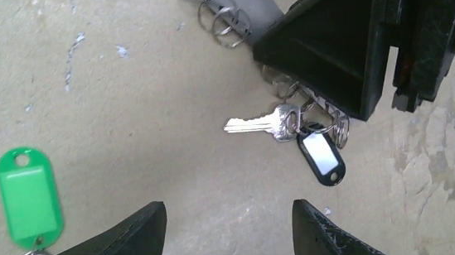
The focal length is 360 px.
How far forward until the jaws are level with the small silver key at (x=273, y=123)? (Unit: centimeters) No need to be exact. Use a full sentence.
Measured along the approach axis, the fingertips are short of the small silver key at (x=273, y=123) by 8 centimeters.
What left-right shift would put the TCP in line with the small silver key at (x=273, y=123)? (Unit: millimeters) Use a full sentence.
The left-right offset of the small silver key at (x=273, y=123) with respect to the end effector is 24 millimeters to the right.
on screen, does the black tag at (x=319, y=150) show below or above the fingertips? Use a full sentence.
The black tag at (x=319, y=150) appears above the fingertips in the camera image.
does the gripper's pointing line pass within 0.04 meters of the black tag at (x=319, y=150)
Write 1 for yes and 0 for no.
0
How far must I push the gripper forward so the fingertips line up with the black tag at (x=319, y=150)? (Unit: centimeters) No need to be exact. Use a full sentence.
The approach-axis offset between the TCP and the black tag at (x=319, y=150) is 8 centimeters.
